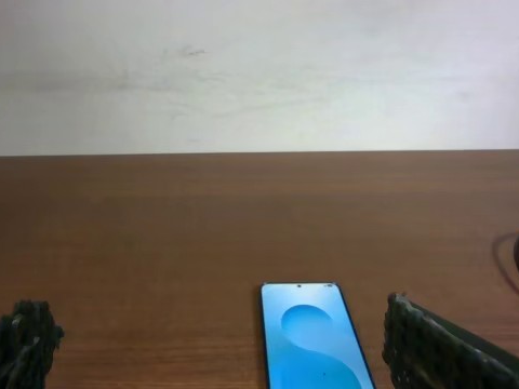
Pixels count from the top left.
How much approach distance remains between the fingertips and the phone at (316, 361)?
a) 11.0 centimeters
b) 23.8 centimeters
c) 16.2 centimeters
Answer: a) 11.0 centimeters
By how much, and which way, is the phone at (316, 361) off to the side of the gripper?
a) left by 7.1 centimeters
b) right by 7.1 centimeters
Answer: b) right by 7.1 centimeters
